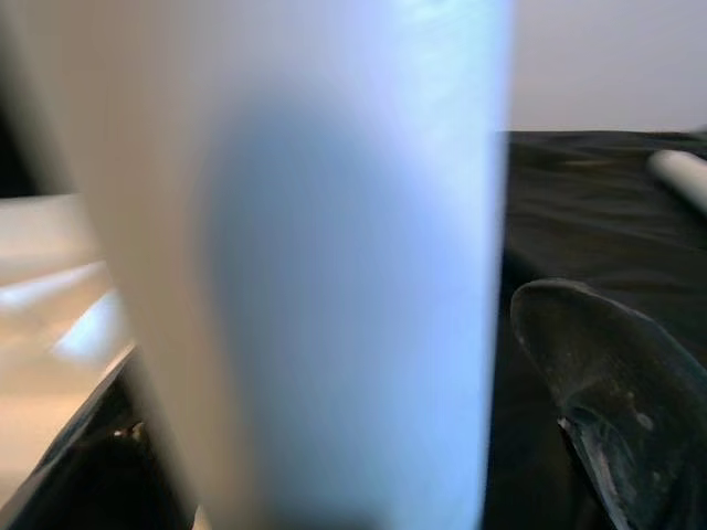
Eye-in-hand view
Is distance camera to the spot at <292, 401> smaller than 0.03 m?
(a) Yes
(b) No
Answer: b
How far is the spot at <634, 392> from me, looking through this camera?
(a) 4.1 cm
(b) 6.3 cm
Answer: b
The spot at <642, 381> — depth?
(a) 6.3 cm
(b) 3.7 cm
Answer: a
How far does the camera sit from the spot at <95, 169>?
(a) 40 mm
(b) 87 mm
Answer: b
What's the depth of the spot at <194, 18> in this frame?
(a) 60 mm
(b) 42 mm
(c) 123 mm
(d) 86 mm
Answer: b
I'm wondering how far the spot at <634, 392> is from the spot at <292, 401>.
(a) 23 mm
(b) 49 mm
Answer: b
